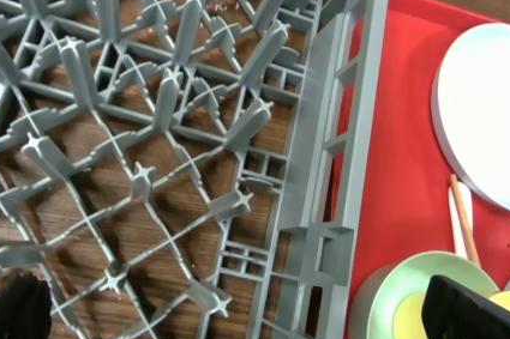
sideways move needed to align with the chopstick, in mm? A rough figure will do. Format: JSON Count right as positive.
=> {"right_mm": 195}
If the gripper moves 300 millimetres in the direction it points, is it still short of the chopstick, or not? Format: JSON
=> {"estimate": false}
